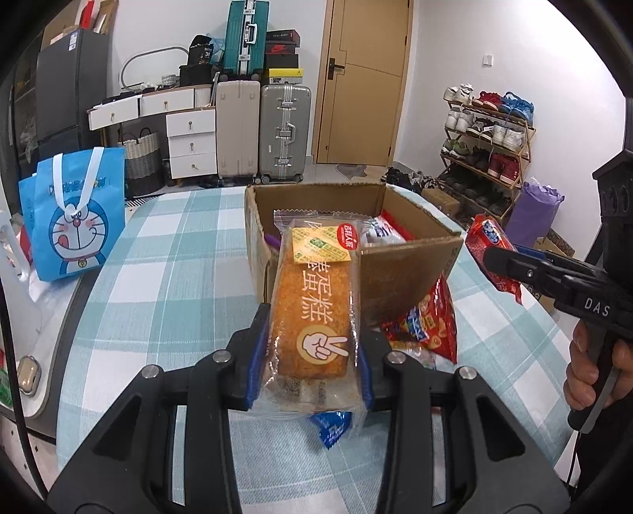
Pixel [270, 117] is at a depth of 156.4cm.
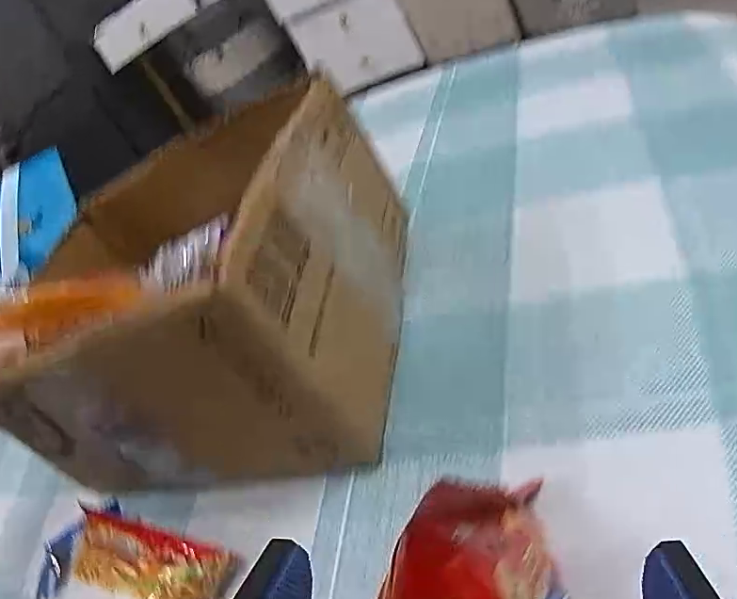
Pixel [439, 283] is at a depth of 29.0cm.
